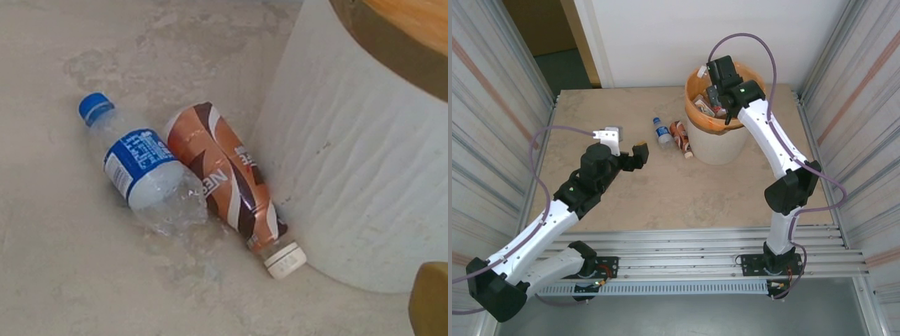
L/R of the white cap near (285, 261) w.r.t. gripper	right
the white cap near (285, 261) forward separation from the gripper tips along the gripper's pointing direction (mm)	225
